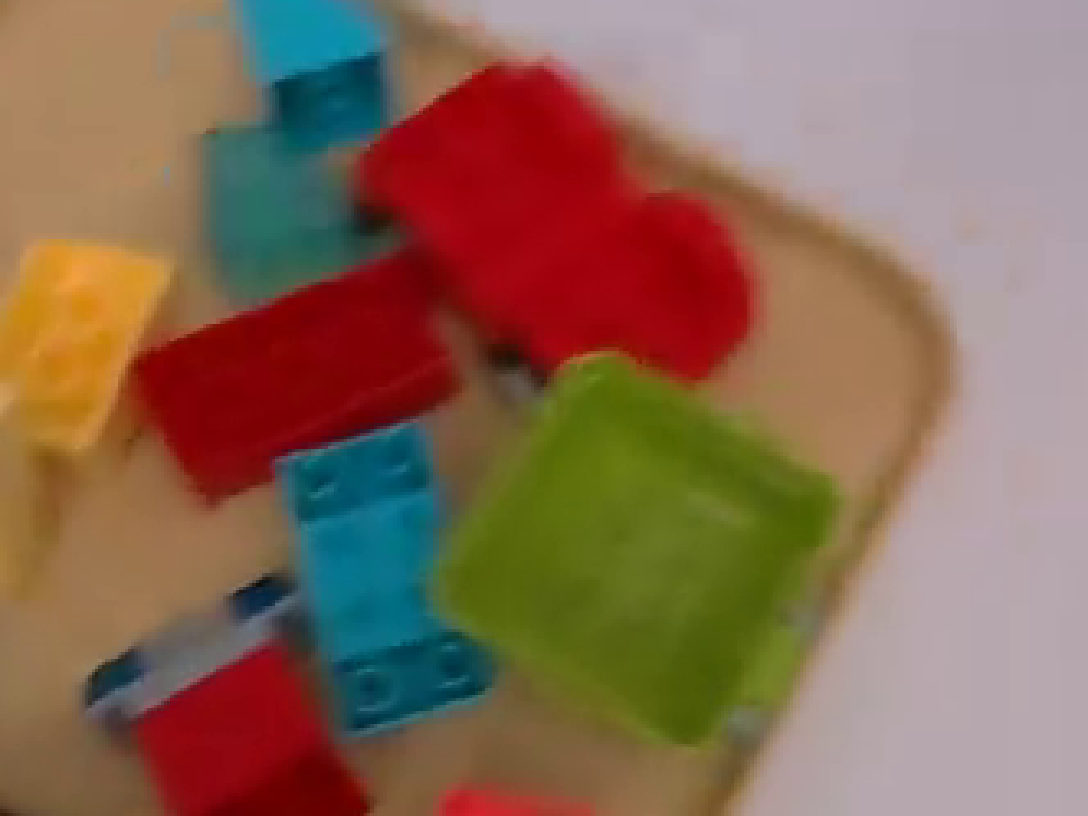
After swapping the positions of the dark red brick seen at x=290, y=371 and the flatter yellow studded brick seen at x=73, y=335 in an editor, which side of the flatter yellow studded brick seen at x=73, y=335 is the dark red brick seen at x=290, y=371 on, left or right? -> left
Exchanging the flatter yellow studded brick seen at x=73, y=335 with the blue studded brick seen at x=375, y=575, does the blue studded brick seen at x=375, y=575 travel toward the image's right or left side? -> left
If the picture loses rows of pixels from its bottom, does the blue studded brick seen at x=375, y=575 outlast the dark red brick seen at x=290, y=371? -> no
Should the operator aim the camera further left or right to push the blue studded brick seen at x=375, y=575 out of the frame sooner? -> right
